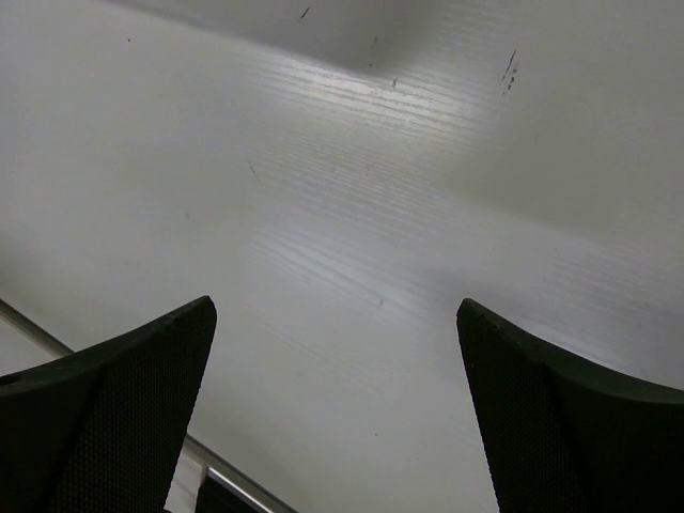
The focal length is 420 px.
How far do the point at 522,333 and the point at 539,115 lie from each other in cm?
13.0

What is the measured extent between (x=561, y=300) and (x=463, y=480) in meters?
0.13

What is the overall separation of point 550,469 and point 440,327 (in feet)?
0.53

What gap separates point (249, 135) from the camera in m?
0.27

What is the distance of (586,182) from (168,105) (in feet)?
0.88

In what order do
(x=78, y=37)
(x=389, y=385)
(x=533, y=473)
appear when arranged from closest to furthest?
(x=533, y=473) < (x=389, y=385) < (x=78, y=37)

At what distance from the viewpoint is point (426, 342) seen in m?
0.24

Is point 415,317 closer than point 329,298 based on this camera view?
Yes

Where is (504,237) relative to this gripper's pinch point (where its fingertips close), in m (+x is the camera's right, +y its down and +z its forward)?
(0.084, -0.027, 0.063)

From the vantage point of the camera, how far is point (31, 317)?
0.45 metres

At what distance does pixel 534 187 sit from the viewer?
20.1cm

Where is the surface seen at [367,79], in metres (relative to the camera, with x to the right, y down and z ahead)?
(0.008, -0.094, 0.226)

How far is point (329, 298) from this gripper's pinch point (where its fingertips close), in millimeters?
120

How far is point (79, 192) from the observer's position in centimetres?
36.0

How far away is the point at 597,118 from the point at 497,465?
0.15 meters

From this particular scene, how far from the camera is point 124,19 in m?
0.29

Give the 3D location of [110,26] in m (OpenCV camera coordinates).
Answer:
(-0.175, -0.165, 0.300)

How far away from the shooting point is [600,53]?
178 mm

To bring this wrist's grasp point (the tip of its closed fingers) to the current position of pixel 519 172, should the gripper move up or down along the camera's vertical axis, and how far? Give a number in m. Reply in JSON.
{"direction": "up", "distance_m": 0.058}

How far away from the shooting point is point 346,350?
0.27 metres

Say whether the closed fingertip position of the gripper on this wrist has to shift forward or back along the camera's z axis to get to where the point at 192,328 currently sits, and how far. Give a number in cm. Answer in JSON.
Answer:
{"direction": "back", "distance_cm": 2.1}

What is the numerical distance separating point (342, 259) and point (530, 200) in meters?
0.11

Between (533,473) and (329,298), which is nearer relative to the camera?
(533,473)

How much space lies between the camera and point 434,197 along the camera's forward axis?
0.22 meters

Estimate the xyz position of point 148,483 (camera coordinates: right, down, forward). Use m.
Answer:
(-0.049, 0.056, 0.101)

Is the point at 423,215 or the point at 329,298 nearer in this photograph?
the point at 423,215

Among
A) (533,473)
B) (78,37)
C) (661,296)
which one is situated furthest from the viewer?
(78,37)
